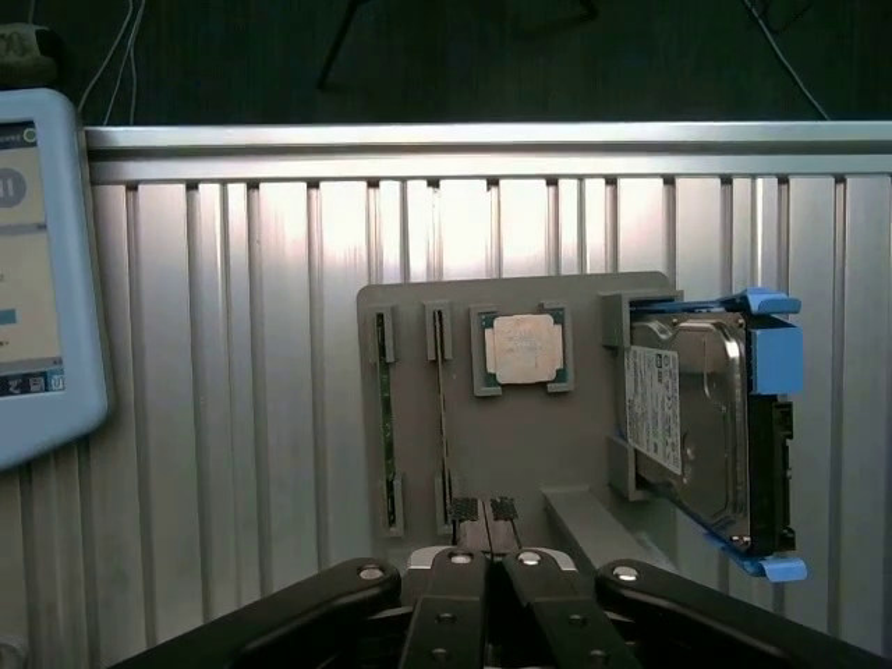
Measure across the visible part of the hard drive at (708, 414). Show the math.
Physical size: about 9.9 cm
Edges: (707, 310), (710, 530)
Size in the image = sqrt((710 - 707)^2 + (530 - 310)^2) = 220 px
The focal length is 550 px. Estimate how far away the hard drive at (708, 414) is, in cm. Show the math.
Depth = focal length * physical size / size in the image = 550 * 9.9 / 220 = 24.8 cm
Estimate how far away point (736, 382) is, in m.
0.22
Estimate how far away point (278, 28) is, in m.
1.19
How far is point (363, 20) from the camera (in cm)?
118.7
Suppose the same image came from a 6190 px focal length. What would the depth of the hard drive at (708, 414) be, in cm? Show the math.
Depth = focal length * physical size / size in the image = 6190 * 9.9 / 220 = 278.6 cm
